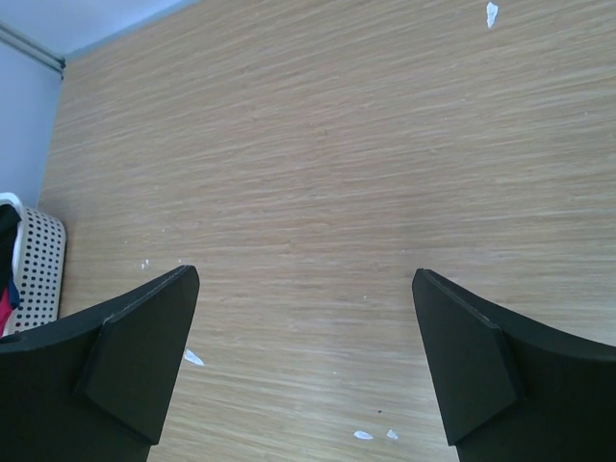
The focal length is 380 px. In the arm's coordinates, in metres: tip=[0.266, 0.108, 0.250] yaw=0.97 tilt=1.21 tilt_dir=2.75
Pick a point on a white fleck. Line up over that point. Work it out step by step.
White fleck: at (491, 16)
Going straight down, the gripper lands at: (430, 312)
Offset right in the image ≈ 0.086 m
Offset up in the image ≈ 0.290 m
Image right, in the arm's axes = (cos(yaw), sin(yaw)) = (cos(0.97), sin(0.97)) = (0.565, 0.825)
Image up, in the arm's axes = (-sin(yaw), cos(yaw)) = (-0.825, 0.565)
Move = offset right × image right + offset up × image up = 0.086 × (0.565, 0.825) + 0.290 × (-0.825, 0.565) = (-0.191, 0.235) m
Goal = tip + move = (0.266, 0.108) + (-0.191, 0.235) = (0.075, 0.343) m
Distance to move = √((-0.191)² + 0.235²) = 0.303 m
Lined up already (within 0.02 m)? 0.303 ≥ 0.02, so no
